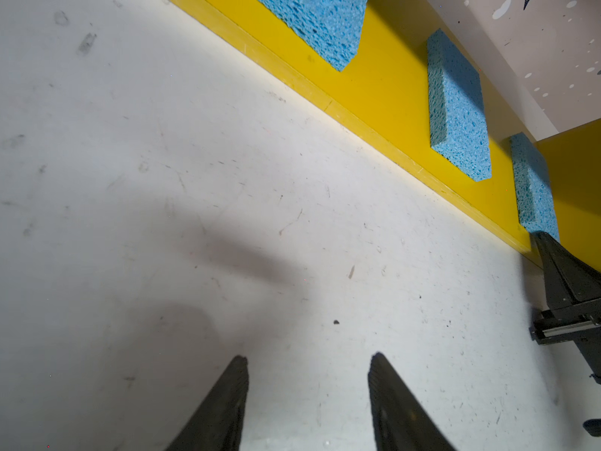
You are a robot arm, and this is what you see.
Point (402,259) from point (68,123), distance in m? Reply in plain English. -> Straight line: 0.189 m.
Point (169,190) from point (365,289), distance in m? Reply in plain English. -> Straight line: 0.119 m.
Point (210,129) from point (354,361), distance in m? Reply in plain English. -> Straight line: 0.138 m.
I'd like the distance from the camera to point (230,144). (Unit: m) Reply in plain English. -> Approximately 0.127 m.
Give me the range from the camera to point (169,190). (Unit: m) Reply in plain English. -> 0.108 m from the camera.
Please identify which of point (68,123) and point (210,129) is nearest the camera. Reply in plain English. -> The nearer one is point (68,123).
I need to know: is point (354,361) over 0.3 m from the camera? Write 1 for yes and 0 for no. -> 0
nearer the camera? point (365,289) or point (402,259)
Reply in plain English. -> The nearer one is point (365,289).
